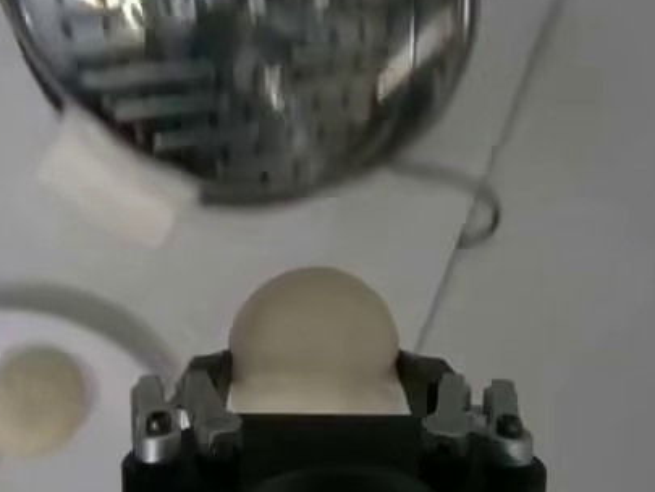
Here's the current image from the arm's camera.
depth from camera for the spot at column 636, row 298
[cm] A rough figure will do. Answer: About 71 cm
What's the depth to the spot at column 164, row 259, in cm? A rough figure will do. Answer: About 49 cm
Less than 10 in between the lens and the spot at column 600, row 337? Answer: No
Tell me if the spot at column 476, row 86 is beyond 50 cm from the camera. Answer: Yes
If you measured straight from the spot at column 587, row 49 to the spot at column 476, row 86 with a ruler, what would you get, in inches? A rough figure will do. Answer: About 7 in
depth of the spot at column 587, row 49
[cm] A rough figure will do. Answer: About 71 cm
